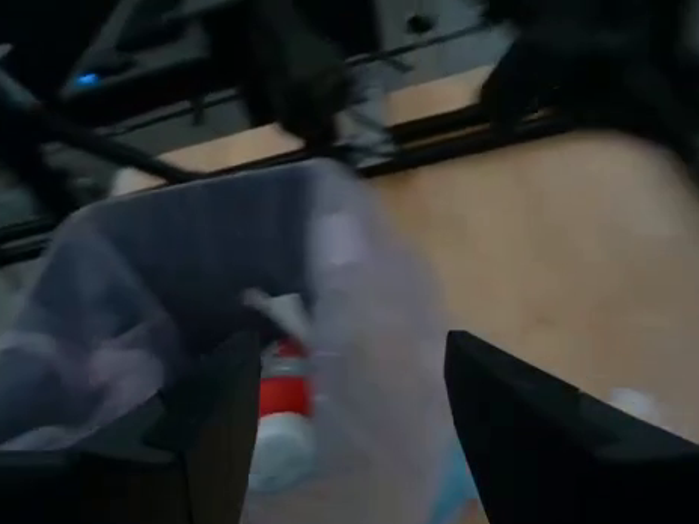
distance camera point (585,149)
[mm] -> 656
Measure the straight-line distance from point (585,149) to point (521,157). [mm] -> 75
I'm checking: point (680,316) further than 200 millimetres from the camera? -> yep
